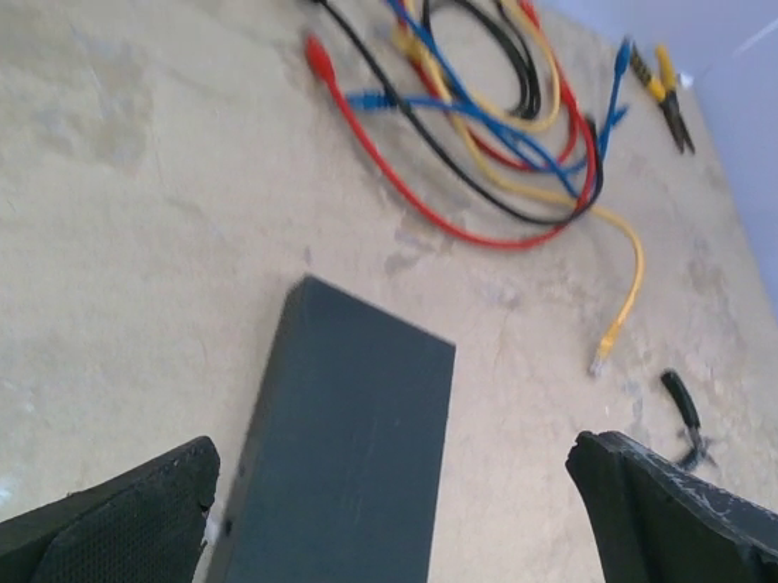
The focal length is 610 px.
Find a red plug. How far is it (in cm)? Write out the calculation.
Position in the image: (314, 48)
Opposite edges: (306, 36), (332, 87)
Apparent size = √((332 − 306)² + (87 − 36)²) = 57 px
Physical size ≈ 3.9 cm
Depth = focal length × physical size ÷ apparent size = 610 × 3.9 ÷ 57 = 41.7 cm
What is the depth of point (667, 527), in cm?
10.0
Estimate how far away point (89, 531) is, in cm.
8.7
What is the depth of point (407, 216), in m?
0.408
